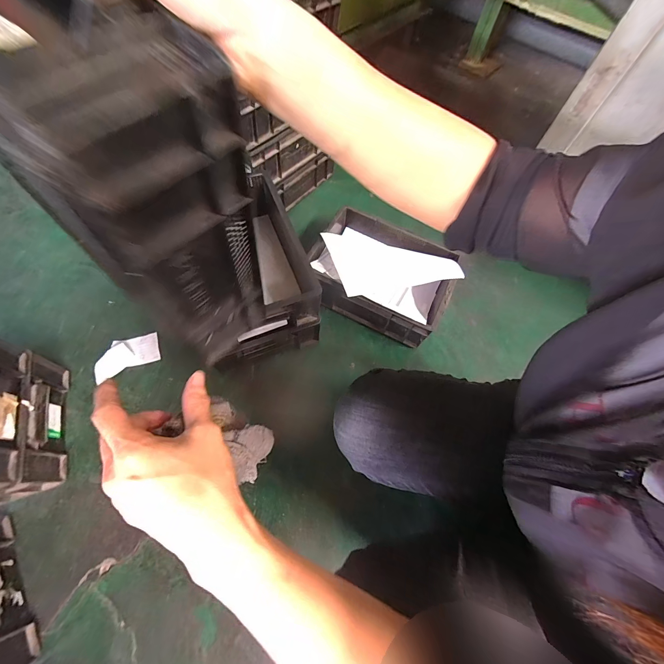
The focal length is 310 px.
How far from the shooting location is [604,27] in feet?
4.205

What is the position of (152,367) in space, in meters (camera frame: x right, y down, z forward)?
(-0.415, 0.083, 0.706)

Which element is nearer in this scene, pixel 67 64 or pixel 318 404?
pixel 67 64

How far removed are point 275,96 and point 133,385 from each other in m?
0.703

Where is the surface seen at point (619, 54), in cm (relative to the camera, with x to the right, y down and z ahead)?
(47.5, -45.9, 50.4)

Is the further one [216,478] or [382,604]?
[382,604]

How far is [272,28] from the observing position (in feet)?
0.577

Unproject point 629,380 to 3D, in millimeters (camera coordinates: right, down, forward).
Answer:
(191, 31, 195)

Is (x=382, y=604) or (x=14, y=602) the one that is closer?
(x=382, y=604)

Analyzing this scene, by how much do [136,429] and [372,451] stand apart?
229 millimetres

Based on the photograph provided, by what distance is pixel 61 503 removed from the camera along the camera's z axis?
1.922 ft

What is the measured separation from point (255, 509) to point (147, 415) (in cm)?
43.0

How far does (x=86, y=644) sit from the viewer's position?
501 mm

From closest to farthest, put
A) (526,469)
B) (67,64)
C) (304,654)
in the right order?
1. (67,64)
2. (304,654)
3. (526,469)

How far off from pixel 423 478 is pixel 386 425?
0.086 meters

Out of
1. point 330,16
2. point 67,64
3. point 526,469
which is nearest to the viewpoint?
point 67,64

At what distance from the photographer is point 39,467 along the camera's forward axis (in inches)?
21.73

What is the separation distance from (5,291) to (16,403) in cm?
40.6

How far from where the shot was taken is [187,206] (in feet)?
0.737

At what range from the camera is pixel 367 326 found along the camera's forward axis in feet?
2.563

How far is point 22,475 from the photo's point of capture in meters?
0.516

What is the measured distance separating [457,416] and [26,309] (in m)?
0.991

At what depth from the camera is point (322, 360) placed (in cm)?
73.8
